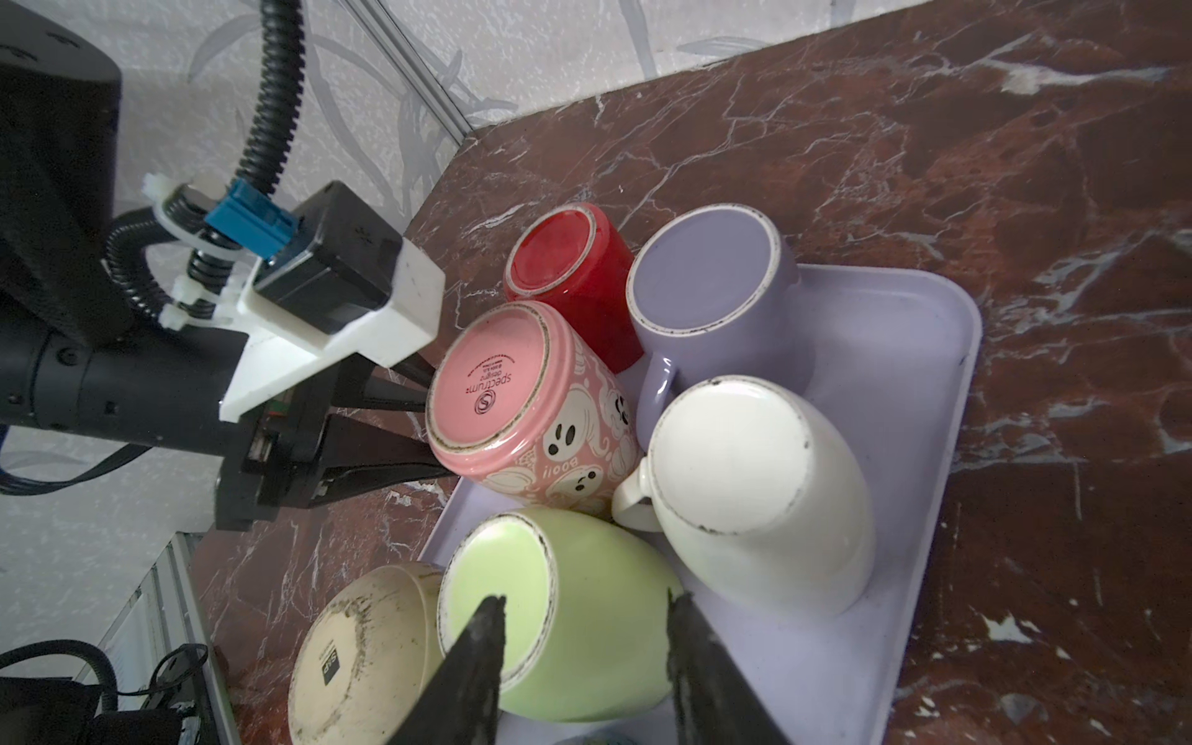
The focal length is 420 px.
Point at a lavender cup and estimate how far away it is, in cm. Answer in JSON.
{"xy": [714, 275], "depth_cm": 19.4}
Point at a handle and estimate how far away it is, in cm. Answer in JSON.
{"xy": [664, 381], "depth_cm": 20.3}
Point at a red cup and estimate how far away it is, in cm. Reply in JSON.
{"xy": [568, 262], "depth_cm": 25.6}
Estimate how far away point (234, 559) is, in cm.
47.3
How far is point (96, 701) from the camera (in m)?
0.32
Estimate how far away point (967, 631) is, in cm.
16.4
